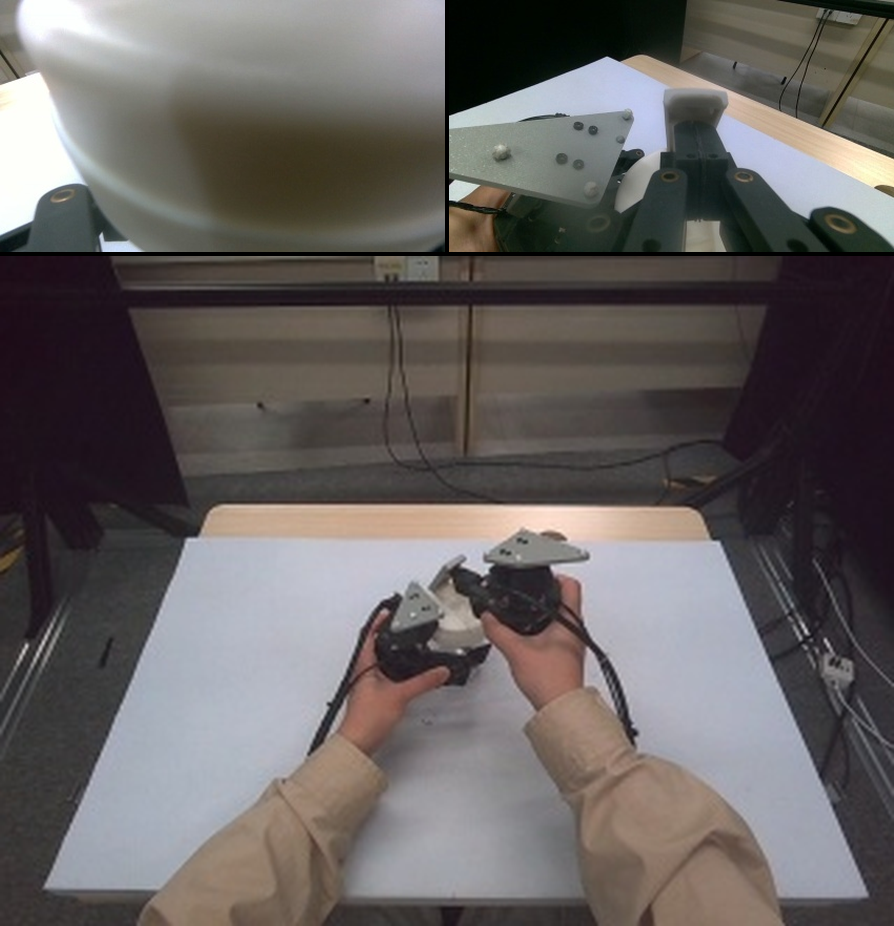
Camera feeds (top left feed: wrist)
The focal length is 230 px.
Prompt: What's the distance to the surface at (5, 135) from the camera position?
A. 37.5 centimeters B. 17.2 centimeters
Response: B.

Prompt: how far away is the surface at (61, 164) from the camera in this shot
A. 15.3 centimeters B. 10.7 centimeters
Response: A.

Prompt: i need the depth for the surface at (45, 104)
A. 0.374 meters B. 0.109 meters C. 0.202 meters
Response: C.

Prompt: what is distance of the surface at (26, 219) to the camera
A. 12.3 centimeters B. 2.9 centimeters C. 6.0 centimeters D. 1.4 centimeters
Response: A.

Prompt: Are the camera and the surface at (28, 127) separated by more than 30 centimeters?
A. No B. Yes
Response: A.

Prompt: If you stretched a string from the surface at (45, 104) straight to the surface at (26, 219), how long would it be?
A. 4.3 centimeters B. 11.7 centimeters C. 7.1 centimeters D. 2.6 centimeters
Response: B.

